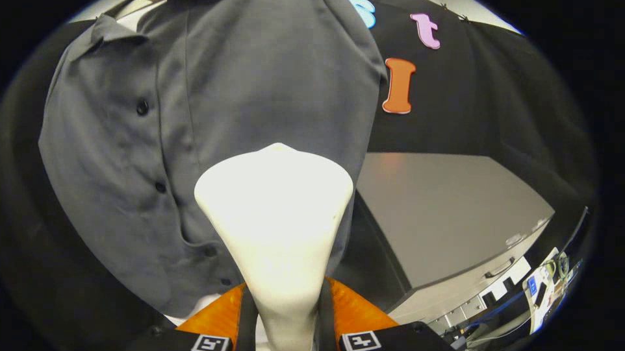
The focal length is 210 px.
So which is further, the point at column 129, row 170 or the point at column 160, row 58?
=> the point at column 129, row 170
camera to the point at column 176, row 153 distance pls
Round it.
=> ~17 cm
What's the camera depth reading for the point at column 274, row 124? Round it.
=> ~19 cm
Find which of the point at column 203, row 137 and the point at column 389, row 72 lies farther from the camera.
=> the point at column 389, row 72
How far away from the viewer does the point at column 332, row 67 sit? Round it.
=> ~18 cm
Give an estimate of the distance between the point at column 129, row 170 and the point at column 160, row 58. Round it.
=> ~14 cm
